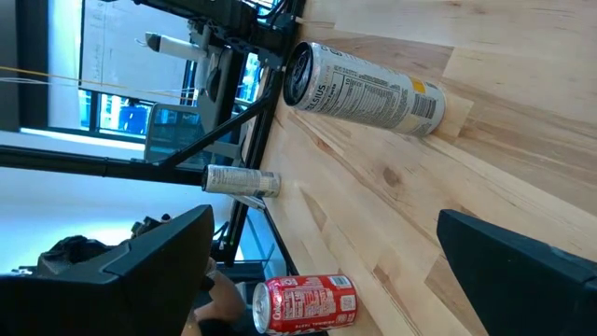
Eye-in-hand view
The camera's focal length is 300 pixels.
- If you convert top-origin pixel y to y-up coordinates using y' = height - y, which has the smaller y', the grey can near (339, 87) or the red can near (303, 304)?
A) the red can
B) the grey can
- A)
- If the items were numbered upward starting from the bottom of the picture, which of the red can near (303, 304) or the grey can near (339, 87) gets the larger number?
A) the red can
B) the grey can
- B)
